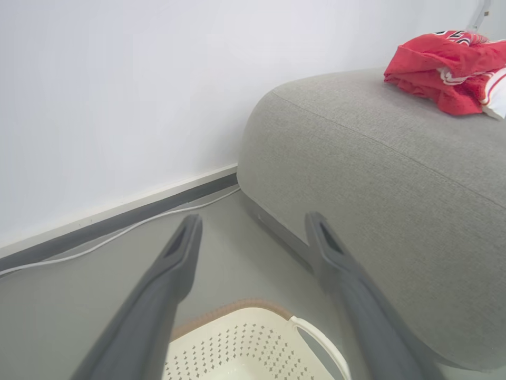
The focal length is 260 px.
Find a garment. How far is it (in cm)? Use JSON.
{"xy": [448, 67], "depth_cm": 34.3}
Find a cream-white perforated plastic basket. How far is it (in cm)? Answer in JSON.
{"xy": [242, 343], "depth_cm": 39.1}
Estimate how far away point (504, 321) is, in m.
0.28
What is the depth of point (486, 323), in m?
0.29
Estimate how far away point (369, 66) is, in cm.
89.3
